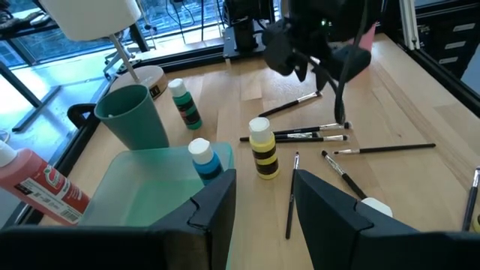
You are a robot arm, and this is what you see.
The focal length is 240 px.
Does nudging the tall pink bottle @ 32,180 on its left side, as the camera sees it, move it farther or closer, relative to the dark green cup?
Closer.

If you faced the camera, which of your ears, right or left, would be farther from the dark green cup?
Left.

With image rows numbered from the top starting at zero, is the row number of the yellow bottle @ 262,138 smaller than that of the tall pink bottle @ 32,180?
Yes.

If the gripper were lined up over the yellow bottle @ 262,138 but meant to reach the tall pink bottle @ 32,180, which way should it shift in the image, right or left?
Left.

